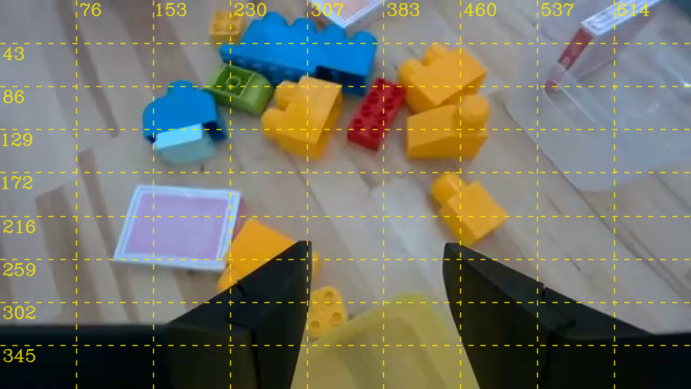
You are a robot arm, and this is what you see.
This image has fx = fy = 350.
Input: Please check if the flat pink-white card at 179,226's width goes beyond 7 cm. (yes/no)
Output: yes
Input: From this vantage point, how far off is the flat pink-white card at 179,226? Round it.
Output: 28 cm
